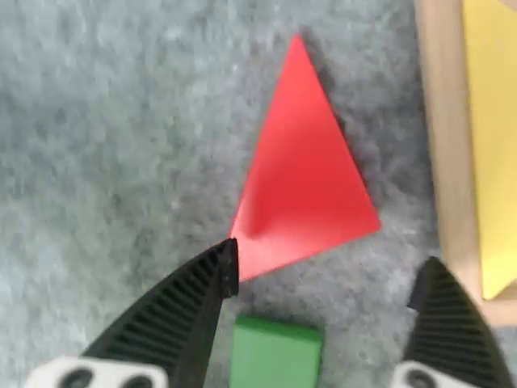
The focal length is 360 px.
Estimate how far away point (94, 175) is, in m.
0.151
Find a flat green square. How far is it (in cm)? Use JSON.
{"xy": [275, 352], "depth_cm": 14.4}
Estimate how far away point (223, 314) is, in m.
0.154
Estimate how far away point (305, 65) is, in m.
0.117
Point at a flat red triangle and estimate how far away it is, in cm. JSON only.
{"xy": [303, 177], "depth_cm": 12.8}
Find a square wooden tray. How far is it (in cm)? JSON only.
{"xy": [445, 145], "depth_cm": 11.4}
